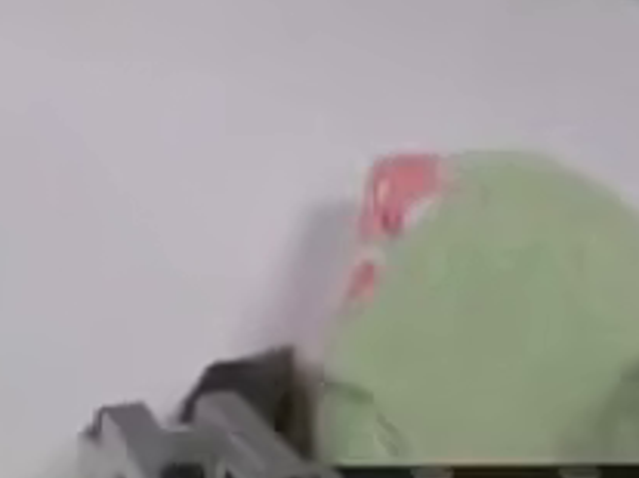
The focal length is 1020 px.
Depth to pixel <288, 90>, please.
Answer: 35.8 cm
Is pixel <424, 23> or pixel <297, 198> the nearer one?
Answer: Pixel <297, 198>
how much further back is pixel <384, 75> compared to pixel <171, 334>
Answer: 13.9 cm
